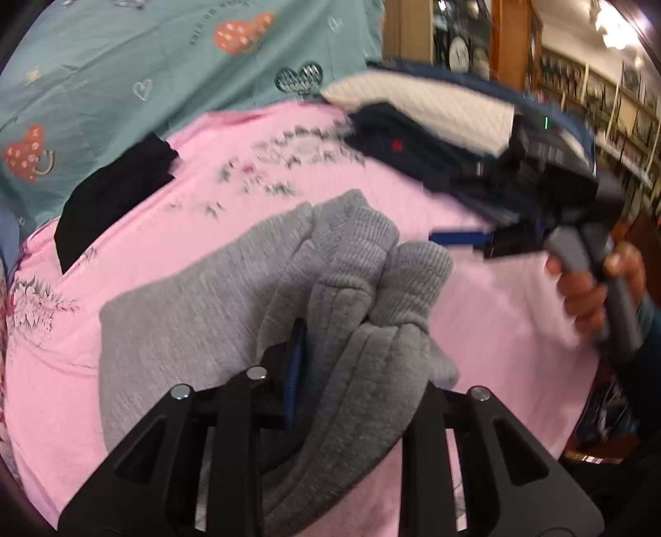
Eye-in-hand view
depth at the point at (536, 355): 17.2 centimetres
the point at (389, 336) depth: 8.1 centimetres
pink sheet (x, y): (413, 207)
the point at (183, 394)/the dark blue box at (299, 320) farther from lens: Dark blue box not visible
